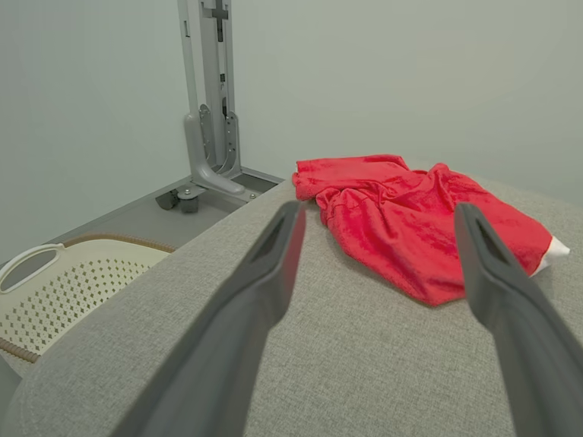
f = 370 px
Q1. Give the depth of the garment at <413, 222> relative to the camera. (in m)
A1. Its depth is about 0.319 meters.

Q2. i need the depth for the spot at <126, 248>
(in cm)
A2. About 75.6 centimeters.

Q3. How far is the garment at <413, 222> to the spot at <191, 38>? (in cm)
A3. 81.9 centimeters

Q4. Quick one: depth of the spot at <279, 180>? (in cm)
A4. Around 112.1 centimeters.

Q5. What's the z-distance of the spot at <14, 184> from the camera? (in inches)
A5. I'd say 29.9 inches.

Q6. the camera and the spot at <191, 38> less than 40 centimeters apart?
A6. No

